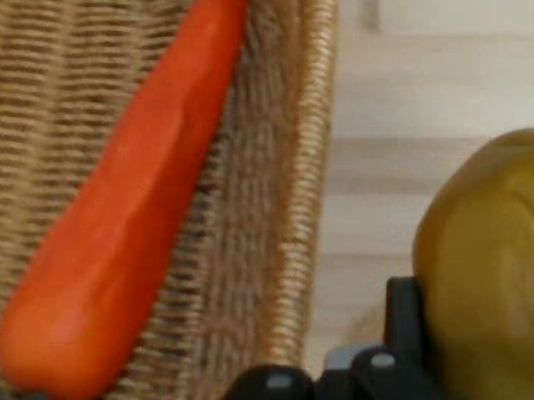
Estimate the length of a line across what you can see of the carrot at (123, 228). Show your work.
True size ≈ 16.0 cm
Opposite edges: (35, 390), (247, 2)
Size in the image = √((247 - 35)² + (390 - 2)²) = 442 px
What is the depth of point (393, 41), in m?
0.374
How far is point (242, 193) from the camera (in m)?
0.327
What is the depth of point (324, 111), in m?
0.273
